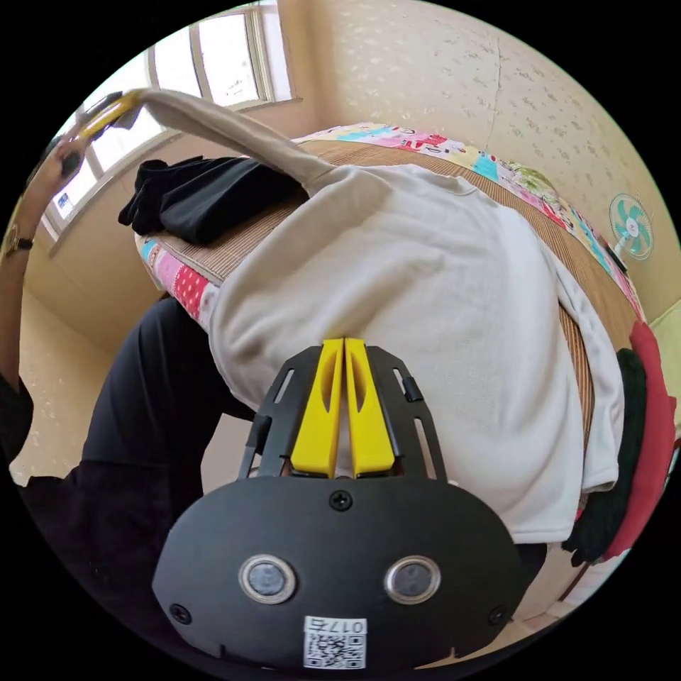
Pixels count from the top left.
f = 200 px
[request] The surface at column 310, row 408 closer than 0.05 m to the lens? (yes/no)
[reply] no
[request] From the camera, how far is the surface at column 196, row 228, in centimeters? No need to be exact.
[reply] 22 cm
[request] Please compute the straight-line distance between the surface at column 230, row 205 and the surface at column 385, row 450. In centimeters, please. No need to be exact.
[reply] 37 cm
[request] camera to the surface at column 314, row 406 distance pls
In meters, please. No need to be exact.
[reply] 0.08 m
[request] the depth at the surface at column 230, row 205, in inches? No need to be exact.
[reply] 9 in
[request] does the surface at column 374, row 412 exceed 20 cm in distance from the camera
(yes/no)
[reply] no
